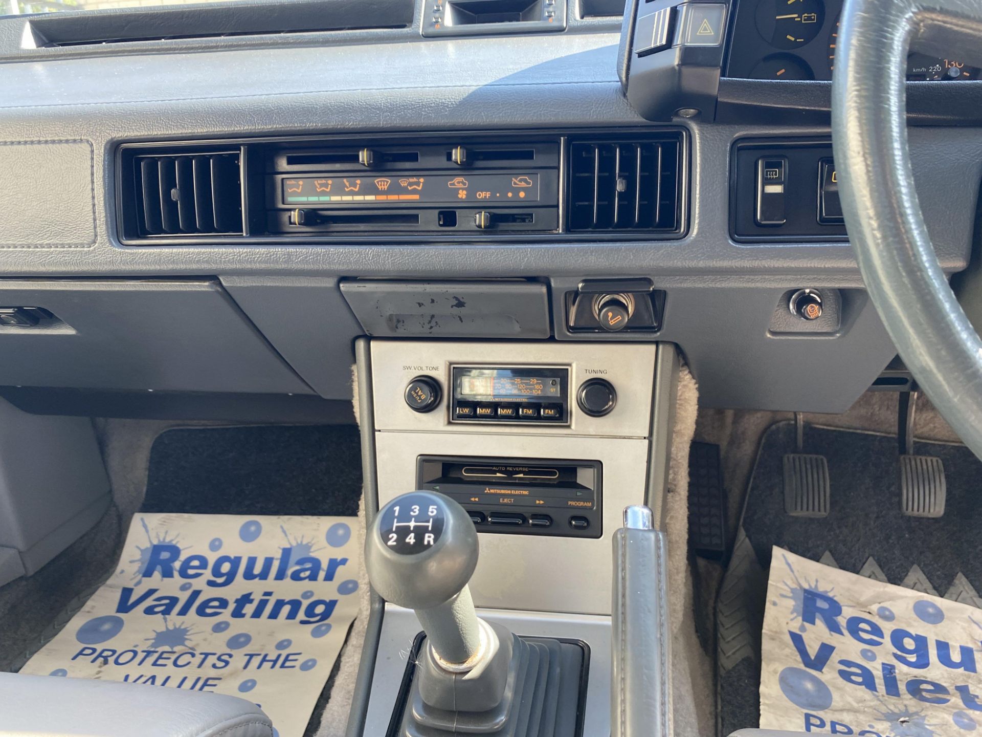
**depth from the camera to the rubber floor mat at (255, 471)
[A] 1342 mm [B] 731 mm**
[A] 1342 mm

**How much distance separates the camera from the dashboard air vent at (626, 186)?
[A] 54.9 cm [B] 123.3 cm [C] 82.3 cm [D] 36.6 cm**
[C] 82.3 cm

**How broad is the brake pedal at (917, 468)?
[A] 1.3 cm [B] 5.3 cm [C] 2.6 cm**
[B] 5.3 cm

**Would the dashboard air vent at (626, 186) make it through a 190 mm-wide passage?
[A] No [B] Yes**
[B] Yes

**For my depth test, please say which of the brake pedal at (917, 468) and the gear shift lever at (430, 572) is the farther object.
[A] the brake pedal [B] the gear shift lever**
[A] the brake pedal

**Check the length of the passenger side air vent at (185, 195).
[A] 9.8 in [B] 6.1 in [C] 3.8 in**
[C] 3.8 in

